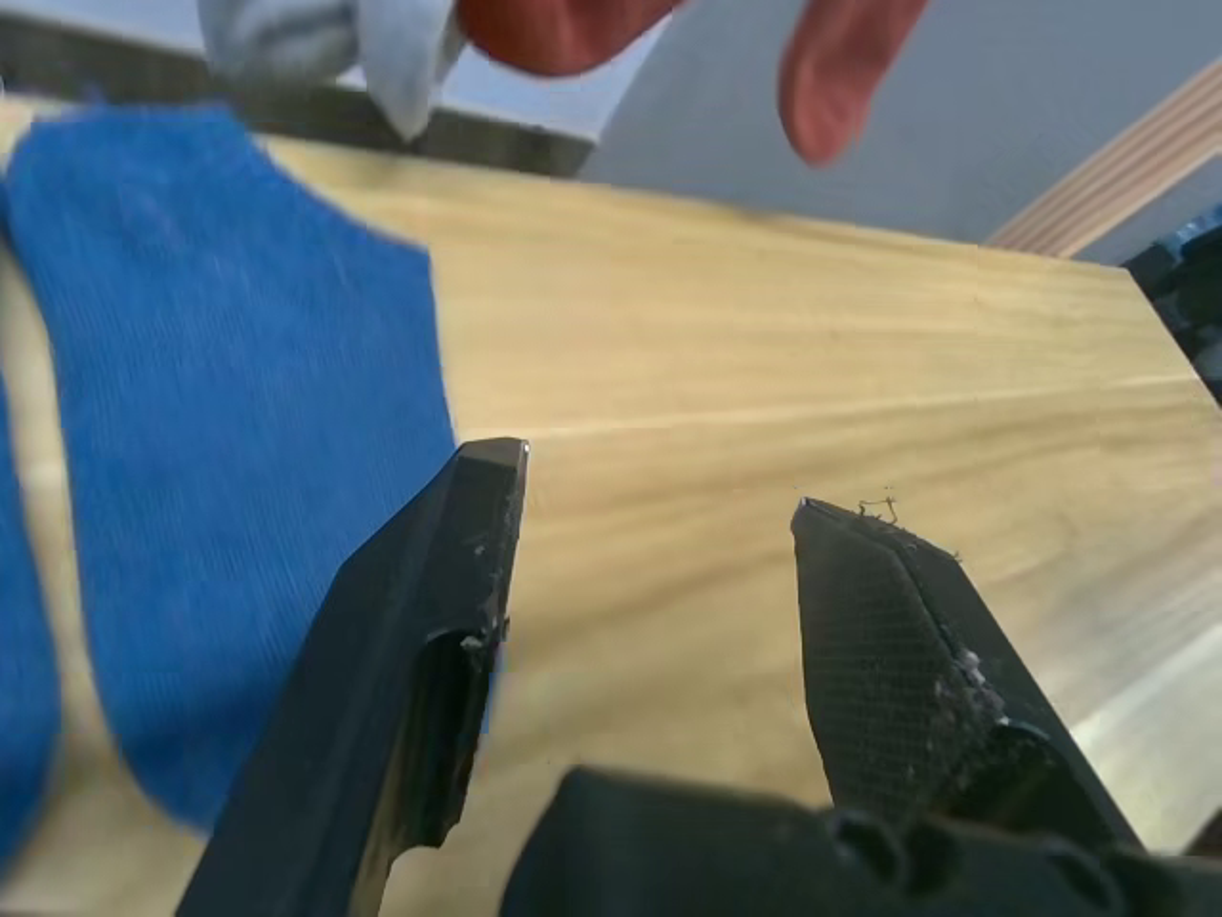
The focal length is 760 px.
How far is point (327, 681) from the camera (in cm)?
6.1
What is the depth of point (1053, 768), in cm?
6.1
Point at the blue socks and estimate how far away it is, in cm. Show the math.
Position in the image: (212, 438)
Endpoints: (72, 483), (447, 413)
Size in pixels = √((447 − 72)² + (483 − 413)²) = 381 px
Real size ≈ 8.7 cm
Depth = focal length × real size / size in pixels = 760 × 8.7 / 381 = 17.4 cm
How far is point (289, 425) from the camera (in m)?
0.184
